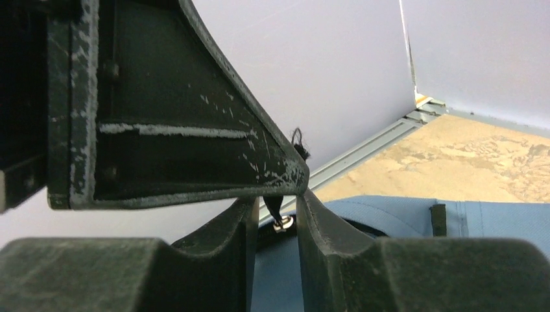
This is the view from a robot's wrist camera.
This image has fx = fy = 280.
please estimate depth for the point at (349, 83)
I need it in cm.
48.7 cm.
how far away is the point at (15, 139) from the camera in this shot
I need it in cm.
6.6 cm.
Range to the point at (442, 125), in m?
0.436 m.
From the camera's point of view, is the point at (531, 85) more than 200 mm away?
Yes.
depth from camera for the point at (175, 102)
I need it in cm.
9.0 cm.
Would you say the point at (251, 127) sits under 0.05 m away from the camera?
No.
